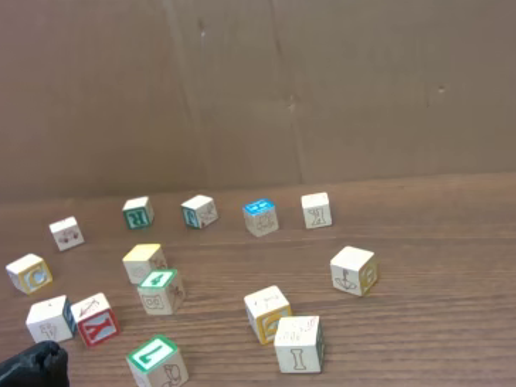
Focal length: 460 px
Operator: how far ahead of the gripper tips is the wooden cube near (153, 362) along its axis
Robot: Approximately 17.8 cm.
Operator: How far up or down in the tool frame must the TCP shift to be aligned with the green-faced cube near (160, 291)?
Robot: 17.8 cm down.
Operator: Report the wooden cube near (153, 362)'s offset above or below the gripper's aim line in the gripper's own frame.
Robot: 17.2 cm down.
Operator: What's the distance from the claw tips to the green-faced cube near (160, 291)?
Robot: Approximately 35.3 cm.
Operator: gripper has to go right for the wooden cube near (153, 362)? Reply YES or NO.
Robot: NO.
